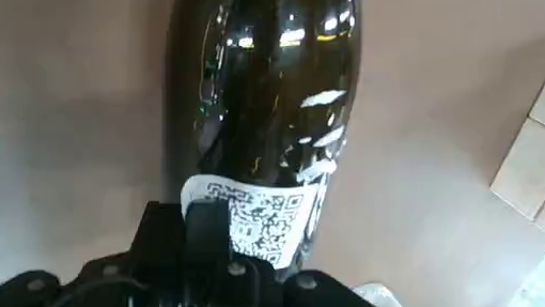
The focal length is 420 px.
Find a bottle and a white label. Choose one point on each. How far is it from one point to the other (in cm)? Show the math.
Bottle: at (264, 59), depth ≈ 14.6 cm
White label: at (268, 216), depth ≈ 16.7 cm
Offset across the image ≈ 6.2 cm
Depth offset = 16.7 - 14.6 = 2.1 cm
Distance = √(offset across the image² + depth offset²) = √(6.2² + 2.1²) = 6.5 cm
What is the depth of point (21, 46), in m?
0.180
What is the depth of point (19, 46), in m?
0.180
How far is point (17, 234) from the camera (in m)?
0.231
